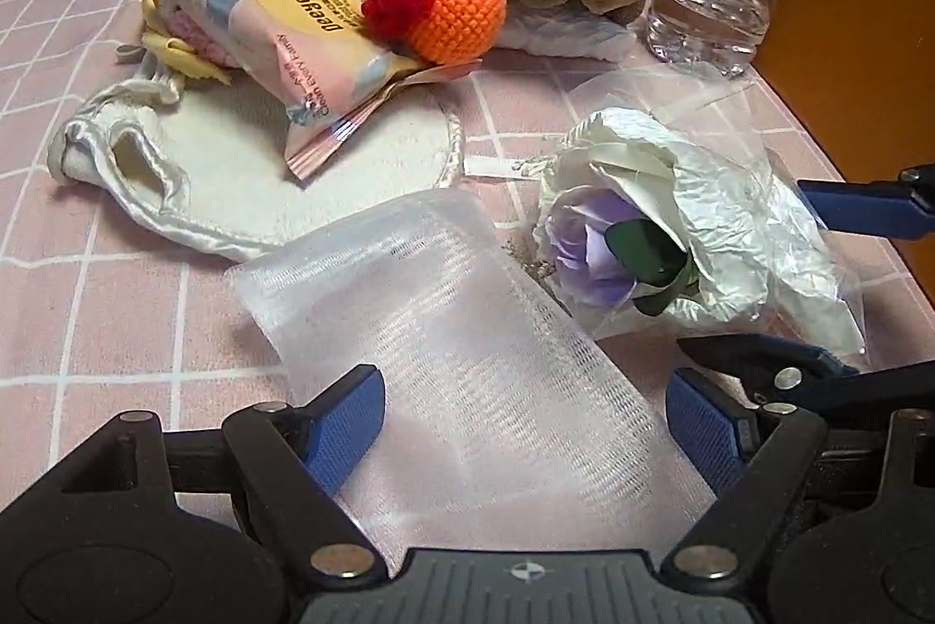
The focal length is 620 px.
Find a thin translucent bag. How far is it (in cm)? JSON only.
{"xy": [516, 437], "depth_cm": 15.9}
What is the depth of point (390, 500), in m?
0.149
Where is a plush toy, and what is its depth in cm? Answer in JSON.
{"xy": [442, 3], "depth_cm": 21.6}
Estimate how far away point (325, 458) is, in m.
0.112
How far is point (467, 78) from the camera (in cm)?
27.2
